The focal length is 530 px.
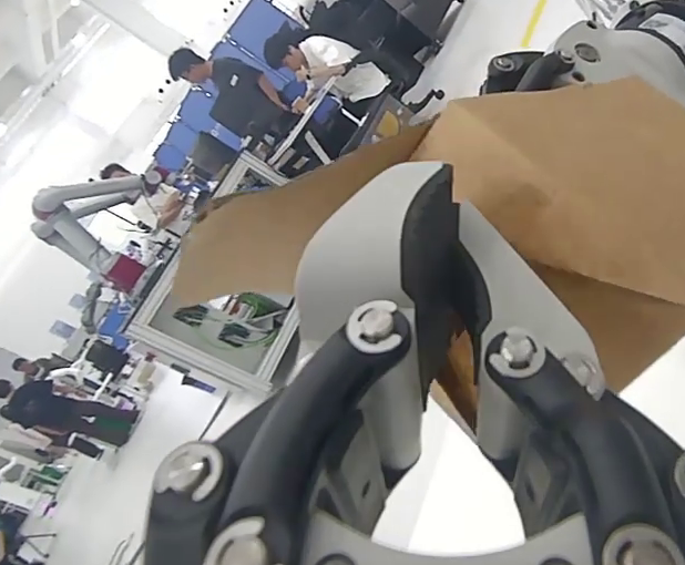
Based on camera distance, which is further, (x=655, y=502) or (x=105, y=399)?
(x=105, y=399)

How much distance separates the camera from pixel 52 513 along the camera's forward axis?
6816 mm

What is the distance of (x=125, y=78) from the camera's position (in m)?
6.392

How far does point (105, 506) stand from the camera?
555.7 cm

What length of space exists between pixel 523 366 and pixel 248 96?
328.1 centimetres

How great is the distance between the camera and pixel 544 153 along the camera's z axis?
0.130m

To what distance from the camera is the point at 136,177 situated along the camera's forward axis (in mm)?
3480

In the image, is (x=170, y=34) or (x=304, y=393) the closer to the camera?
(x=304, y=393)

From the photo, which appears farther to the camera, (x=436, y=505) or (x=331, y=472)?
(x=436, y=505)

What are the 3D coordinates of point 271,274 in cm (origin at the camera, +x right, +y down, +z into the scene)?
(-1.8, -0.2, 14.5)

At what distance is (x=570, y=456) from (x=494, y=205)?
7.5 centimetres

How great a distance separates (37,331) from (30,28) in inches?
137.36

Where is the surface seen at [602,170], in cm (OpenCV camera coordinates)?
(7.0, -3.0, 13.2)

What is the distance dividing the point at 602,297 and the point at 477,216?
37 mm

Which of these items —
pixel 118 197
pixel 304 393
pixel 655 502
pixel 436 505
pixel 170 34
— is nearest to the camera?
pixel 655 502

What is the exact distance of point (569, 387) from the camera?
7.7 cm

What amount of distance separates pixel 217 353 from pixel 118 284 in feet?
2.296

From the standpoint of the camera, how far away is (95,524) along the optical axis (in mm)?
5497

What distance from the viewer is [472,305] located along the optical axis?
0.347 feet

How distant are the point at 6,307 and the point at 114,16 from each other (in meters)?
3.679

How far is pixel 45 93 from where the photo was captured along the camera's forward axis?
6.694 meters

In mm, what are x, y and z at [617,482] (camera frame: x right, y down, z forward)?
(34, 26, 64)

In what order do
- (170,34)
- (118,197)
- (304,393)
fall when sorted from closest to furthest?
(304,393) < (118,197) < (170,34)
